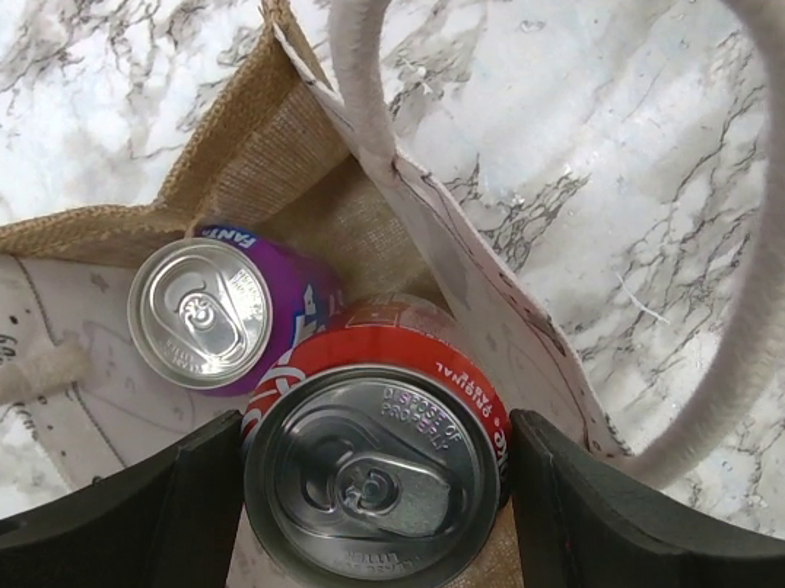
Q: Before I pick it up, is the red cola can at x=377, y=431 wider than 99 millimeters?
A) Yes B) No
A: B
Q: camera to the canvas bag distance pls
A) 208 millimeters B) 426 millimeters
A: A
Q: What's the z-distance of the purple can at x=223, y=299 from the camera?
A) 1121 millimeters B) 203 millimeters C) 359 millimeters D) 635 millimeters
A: B
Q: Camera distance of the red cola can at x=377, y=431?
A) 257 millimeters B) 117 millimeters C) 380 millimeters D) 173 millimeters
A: B
